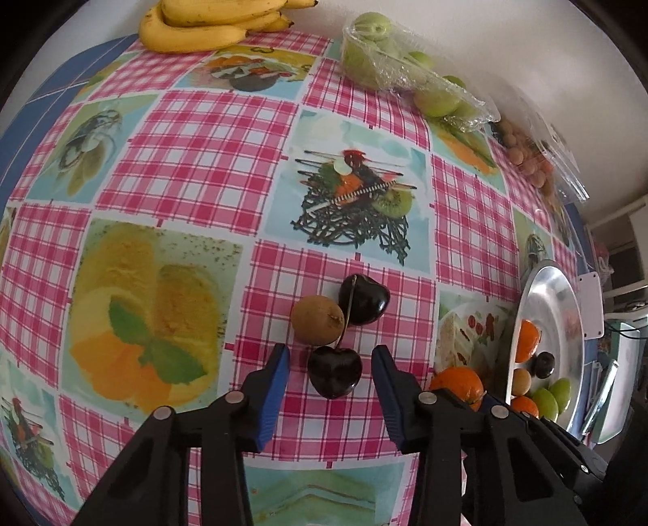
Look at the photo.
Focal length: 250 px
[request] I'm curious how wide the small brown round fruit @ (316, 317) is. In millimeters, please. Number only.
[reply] 26
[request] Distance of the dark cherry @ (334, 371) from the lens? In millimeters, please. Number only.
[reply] 115
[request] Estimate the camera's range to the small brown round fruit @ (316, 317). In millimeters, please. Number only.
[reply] 115
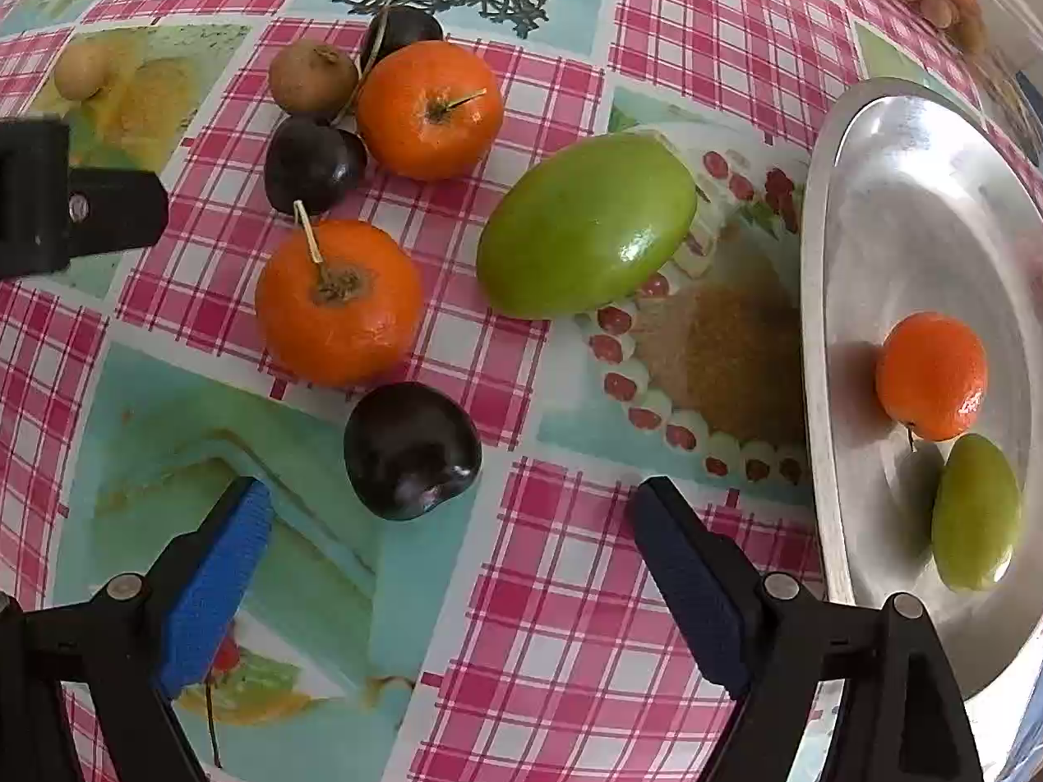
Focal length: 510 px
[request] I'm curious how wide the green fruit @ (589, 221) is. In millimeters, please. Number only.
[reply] 35
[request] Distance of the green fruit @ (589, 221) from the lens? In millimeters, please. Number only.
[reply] 100
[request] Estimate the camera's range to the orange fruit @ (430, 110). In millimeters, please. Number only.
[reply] 110
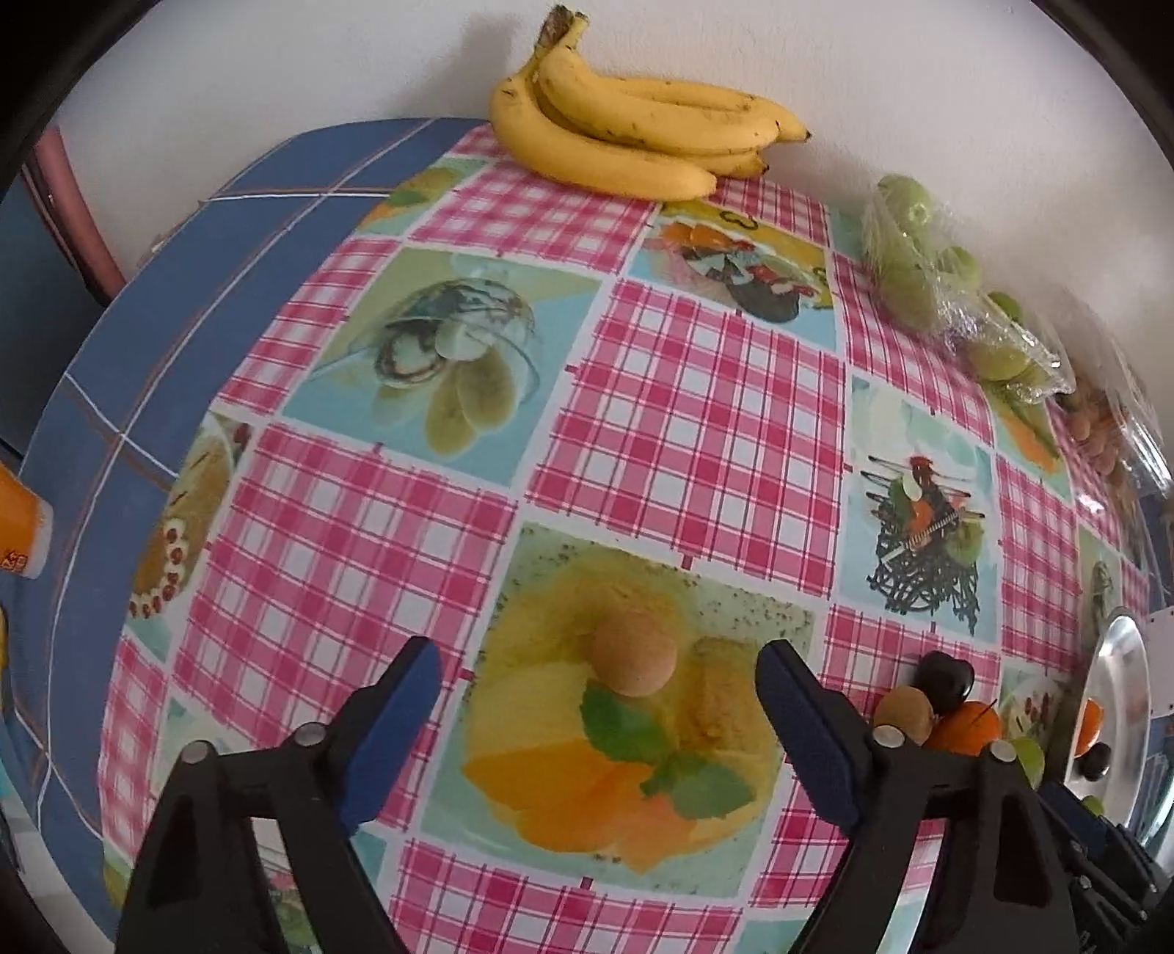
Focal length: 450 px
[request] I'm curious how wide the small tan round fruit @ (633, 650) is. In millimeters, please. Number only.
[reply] 27
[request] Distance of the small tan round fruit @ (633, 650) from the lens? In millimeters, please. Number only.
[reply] 126
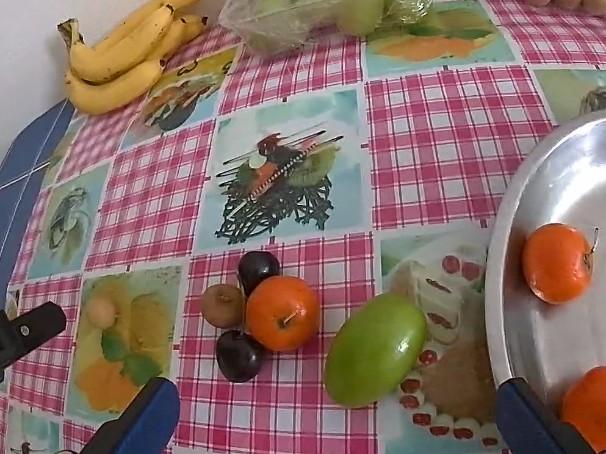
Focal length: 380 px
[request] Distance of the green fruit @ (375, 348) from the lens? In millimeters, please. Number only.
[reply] 155
